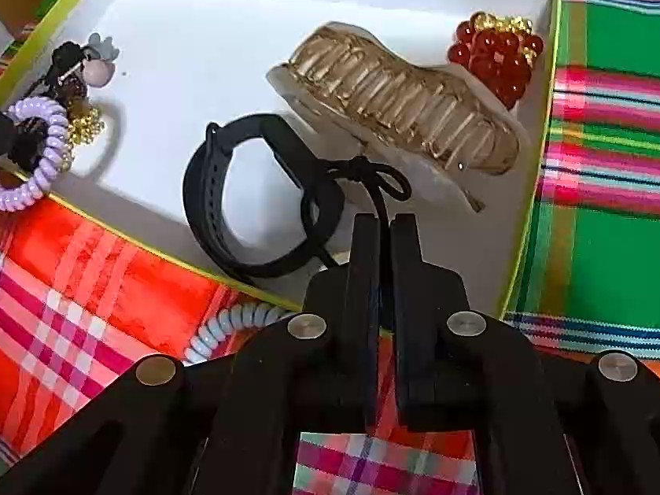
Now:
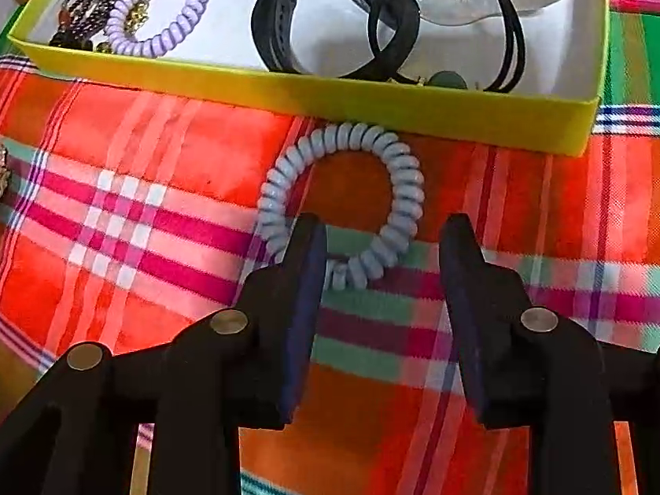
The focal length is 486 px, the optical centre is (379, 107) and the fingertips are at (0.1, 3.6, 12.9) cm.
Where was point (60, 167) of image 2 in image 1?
[15, 273]
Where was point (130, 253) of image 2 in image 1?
[74, 376]
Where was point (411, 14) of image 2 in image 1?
[334, 201]
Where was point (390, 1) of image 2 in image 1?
[316, 185]
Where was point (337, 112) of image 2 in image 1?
[256, 292]
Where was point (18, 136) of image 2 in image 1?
out of view
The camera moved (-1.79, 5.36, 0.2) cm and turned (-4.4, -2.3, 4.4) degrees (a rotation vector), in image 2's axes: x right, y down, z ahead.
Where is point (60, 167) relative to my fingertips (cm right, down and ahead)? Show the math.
Match in image 1: (15, 273)
Lens distortion: too large to triangulate
Depth by eye ~ 19.2 cm
Right of the camera ~ -15.0 cm
Down from the camera ~ 2.8 cm
Offset = (right, down, depth) - fingertips = (-15.0, 2.8, 19.2) - (0.1, 3.6, 12.9) = (-15.1, -0.8, 6.3) cm
Would closing now pinch that exact spot? no
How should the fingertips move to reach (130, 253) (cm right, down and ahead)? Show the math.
Match in image 1: (74, 376)
Lens distortion: too large to triangulate
Depth by eye ~ 16.0 cm
Right of the camera ~ -9.4 cm
Down from the camera ~ 5.5 cm
Offset = (right, down, depth) - fingertips = (-9.4, 5.5, 16.0) - (0.1, 3.6, 12.9) = (-9.5, 1.9, 3.1) cm
Would closing now pinch that exact spot? no
